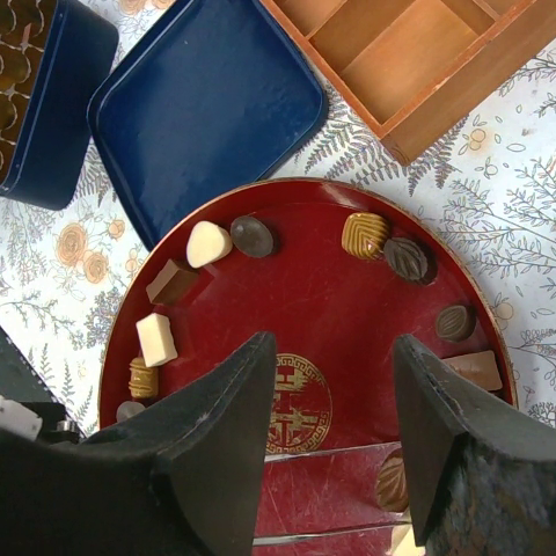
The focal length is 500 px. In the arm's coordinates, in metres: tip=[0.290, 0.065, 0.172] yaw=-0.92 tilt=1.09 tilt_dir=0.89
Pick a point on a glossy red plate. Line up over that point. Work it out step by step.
Glossy red plate: pixel (329, 300)
Where the gripper would land: (450, 354)
Offset right in the picture ≈ -0.078 m
Offset up in the picture ≈ 0.037 m
Picture right, in the arm's axes = (cos(yaw), sin(yaw)) = (cos(-0.92), sin(-0.92)) = (0.606, -0.796)
Picture up, in the arm's axes = (-sin(yaw), cos(yaw)) = (0.796, 0.606)
Move = offset right * picture right + offset up * picture up = -0.078 * (0.606, -0.796) + 0.037 * (0.796, 0.606) = (-0.018, 0.085) m
Goal = tip + move = (0.290, 0.065) + (-0.018, 0.085) = (0.272, 0.150) m
Distance to move = sqrt((-0.018)^2 + 0.085^2) = 0.087 m
Lined up to begin with (within 0.02 m)? 0.087 >= 0.02, so no
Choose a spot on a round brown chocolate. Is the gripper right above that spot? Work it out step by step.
Round brown chocolate: pixel (390, 480)
Where the gripper would land: (450, 354)
Offset right in the picture ≈ -0.035 m
Offset up in the picture ≈ -0.072 m
Picture right, in the arm's axes = (cos(yaw), sin(yaw)) = (cos(-0.92), sin(-0.92)) = (0.606, -0.796)
Picture up, in the arm's axes = (-sin(yaw), cos(yaw)) = (0.796, 0.606)
Move = offset right * picture right + offset up * picture up = -0.035 * (0.606, -0.796) + (-0.072) * (0.796, 0.606) = (-0.079, -0.016) m
Goal = tip + move = (0.290, 0.065) + (-0.079, -0.016) = (0.211, 0.049) m
Distance to move = sqrt((-0.079)^2 + (-0.016)^2) = 0.081 m
Lined up (within 0.02 m)? 0.081 >= 0.02, so no
